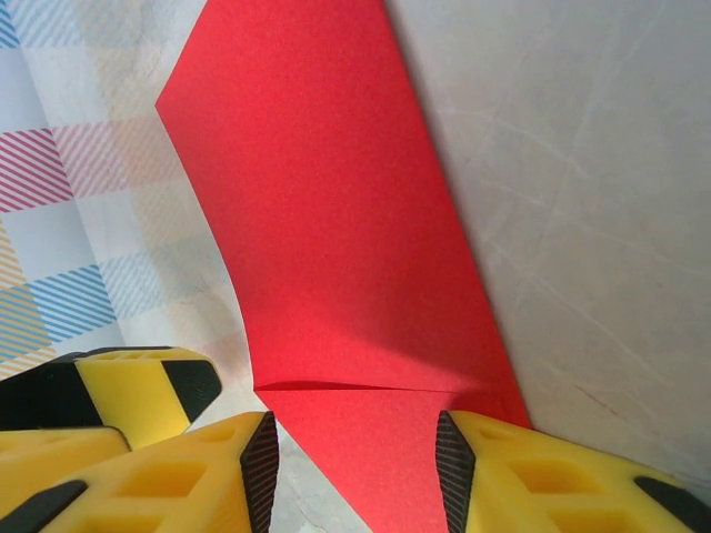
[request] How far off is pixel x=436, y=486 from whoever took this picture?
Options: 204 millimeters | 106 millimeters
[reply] 106 millimeters
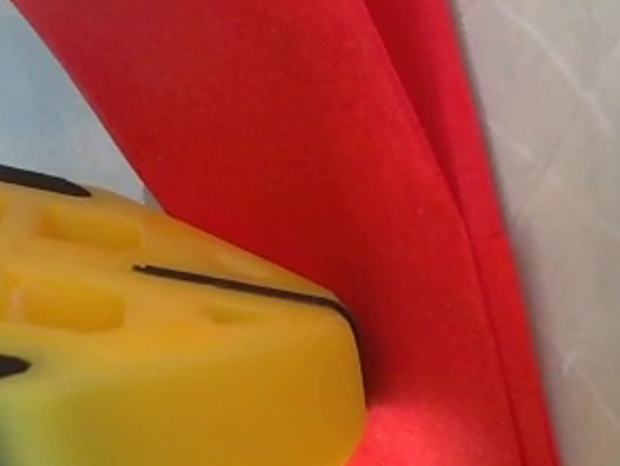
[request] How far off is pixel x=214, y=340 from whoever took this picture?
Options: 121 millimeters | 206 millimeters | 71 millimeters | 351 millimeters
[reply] 71 millimeters
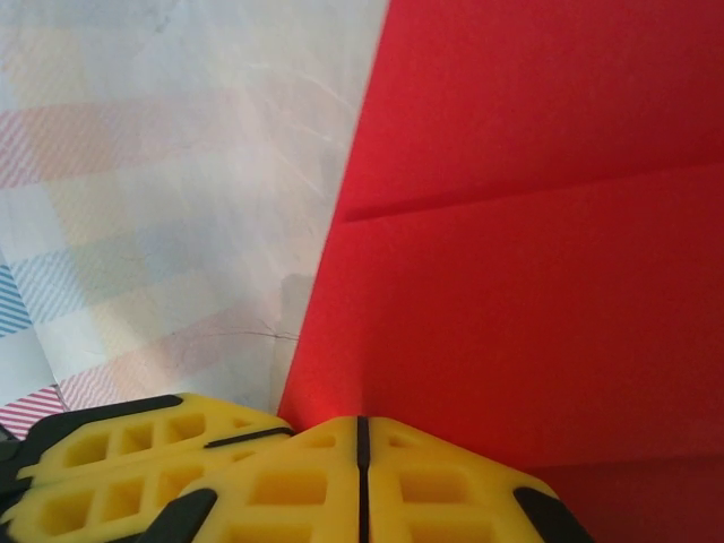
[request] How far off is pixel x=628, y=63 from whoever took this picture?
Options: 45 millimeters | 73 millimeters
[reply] 45 millimeters
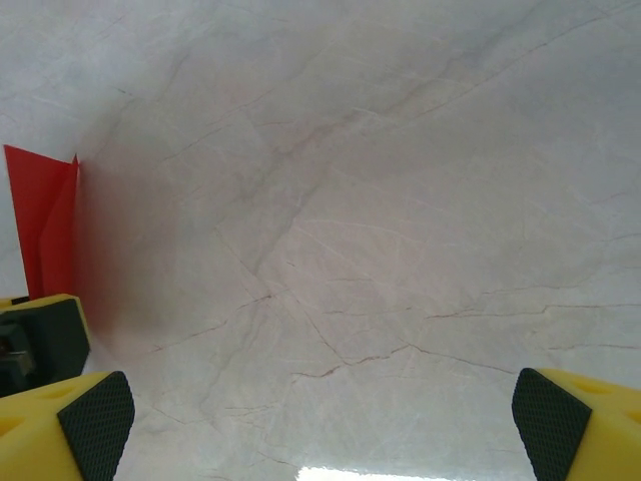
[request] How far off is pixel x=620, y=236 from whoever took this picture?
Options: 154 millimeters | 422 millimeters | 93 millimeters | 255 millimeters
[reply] 154 millimeters
